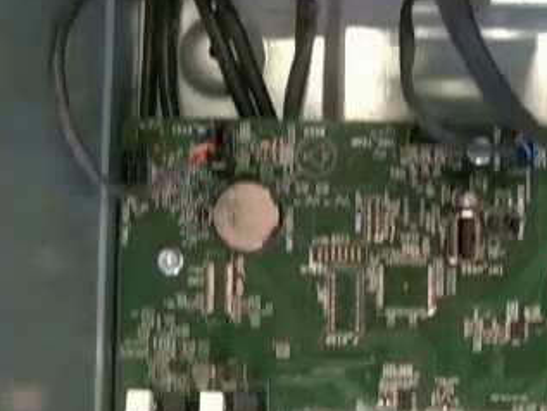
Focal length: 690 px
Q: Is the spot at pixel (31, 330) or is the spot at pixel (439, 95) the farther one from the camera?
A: the spot at pixel (439, 95)
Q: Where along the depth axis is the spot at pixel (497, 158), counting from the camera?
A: 0.205 metres
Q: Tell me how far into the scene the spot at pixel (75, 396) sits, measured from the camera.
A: 0.195 metres
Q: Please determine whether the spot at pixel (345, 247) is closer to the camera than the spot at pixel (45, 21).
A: nope
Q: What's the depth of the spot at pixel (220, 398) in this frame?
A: 0.195 metres
